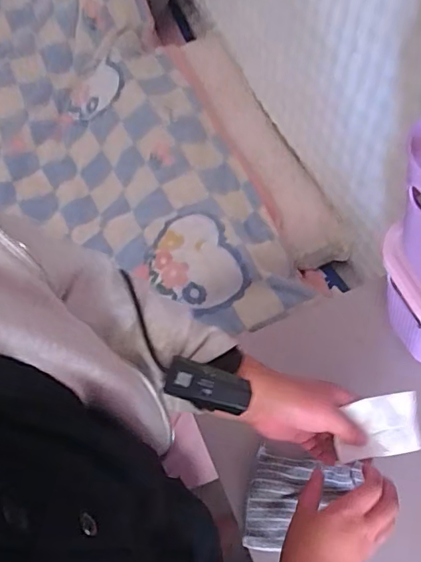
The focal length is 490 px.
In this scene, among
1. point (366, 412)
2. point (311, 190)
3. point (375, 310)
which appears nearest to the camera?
point (366, 412)

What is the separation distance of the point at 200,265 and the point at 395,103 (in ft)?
1.321

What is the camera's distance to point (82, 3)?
1415mm

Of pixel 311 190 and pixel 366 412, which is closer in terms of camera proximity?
pixel 366 412

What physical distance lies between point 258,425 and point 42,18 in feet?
4.313

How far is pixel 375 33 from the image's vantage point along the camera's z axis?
72.8 centimetres

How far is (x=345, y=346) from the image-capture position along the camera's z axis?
0.667 meters

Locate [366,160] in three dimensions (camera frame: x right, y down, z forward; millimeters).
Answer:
(257, -182, 788)

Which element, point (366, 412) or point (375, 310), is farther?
point (375, 310)

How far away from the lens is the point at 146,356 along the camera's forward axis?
1.363ft

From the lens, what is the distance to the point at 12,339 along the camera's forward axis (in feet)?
0.812

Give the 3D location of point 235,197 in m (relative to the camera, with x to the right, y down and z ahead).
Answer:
(0.065, -0.143, 0.983)

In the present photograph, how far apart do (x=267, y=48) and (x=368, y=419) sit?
34.20 inches

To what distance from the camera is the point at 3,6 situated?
155.7cm

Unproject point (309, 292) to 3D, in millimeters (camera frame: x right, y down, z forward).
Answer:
(187, 28, 872)

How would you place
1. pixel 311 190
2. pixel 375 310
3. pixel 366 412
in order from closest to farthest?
pixel 366 412 < pixel 375 310 < pixel 311 190

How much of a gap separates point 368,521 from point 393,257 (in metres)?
0.289

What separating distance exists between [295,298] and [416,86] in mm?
379

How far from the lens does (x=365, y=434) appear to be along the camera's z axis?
1.527 feet

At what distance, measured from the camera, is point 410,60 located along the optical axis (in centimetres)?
66.3

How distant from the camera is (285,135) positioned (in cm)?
109.3

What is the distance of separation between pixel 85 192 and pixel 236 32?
48.2cm

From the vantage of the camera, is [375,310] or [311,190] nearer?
[375,310]
